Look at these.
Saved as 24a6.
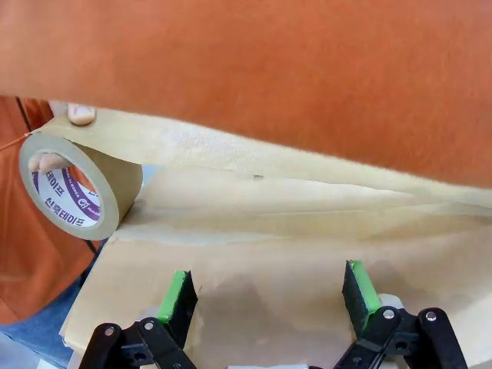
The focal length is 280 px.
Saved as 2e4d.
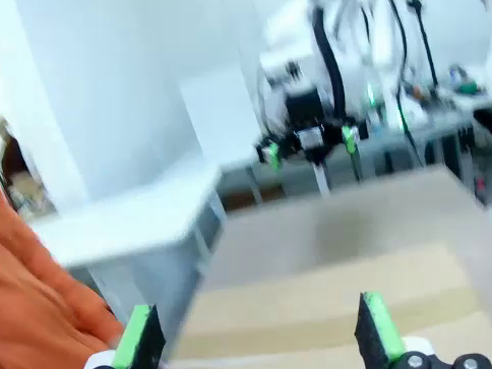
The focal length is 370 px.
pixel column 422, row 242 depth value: 59.9cm.
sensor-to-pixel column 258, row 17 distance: 297.6cm.
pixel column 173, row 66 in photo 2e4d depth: 319.1cm.
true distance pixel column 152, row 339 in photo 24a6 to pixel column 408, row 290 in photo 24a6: 13.3cm.
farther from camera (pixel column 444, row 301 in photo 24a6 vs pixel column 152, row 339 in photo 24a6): Pixel column 444, row 301 in photo 24a6.
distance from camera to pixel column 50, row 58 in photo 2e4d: 163.5cm.
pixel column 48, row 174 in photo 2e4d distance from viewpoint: 175.7cm.
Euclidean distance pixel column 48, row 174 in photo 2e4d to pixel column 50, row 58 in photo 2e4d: 61.2cm.
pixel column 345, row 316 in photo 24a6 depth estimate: 12.4cm.
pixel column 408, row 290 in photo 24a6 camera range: 13.2cm.
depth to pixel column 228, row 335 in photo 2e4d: 39.7cm.
